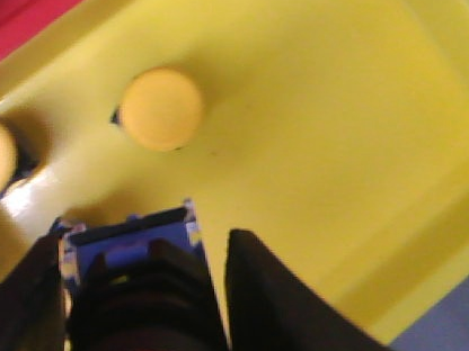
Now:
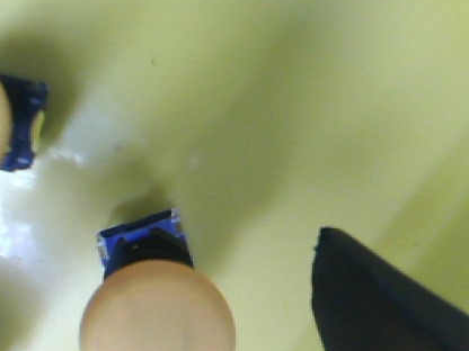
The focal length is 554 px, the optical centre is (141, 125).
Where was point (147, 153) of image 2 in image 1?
[232, 161]
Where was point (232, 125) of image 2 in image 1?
[288, 157]
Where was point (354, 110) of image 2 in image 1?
[364, 166]
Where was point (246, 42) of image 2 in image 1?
[308, 108]
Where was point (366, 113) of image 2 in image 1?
[371, 169]
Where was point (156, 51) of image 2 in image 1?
[252, 100]
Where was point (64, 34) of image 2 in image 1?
[200, 77]
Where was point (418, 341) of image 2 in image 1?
on the gripper
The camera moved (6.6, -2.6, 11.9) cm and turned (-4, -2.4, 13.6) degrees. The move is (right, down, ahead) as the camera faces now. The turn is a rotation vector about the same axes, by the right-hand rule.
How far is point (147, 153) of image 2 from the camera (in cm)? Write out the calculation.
Same point in image 1: (232, 161)
Lens distortion: small
With the camera's turn undone = (232, 161) rotated by (4, 2.4, -13.6) degrees = (257, 97)
Disparity in x = 257 - 147 = 110 px
Pixels from centre = 257 - 141 = 116 px
Depth = (focal length * move right - pixels from centre * move ahead) / disparity = (554 * 6.6 - 116 * 11.9) / 110 = (3656.4 - 1380.4) / 110 = 2276 / 110 = 20.7 cm
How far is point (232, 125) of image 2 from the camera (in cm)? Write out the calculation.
Same point in image 1: (288, 157)
Lens distortion: small
With the camera's turn undone = (288, 157) rotated by (4, 2.4, -13.6) degrees = (312, 80)
Disparity in x = 312 - 232 = 80 px
Pixels from centre = 312 - 141 = 171 px
Depth = (focal length * move right - pixels from centre * move ahead) / disparity = (554 * 6.6 - 171 * 11.9) / 80 = (3656.4 - 2034.9) / 80 = 1621.5 / 80 = 20.3 cm
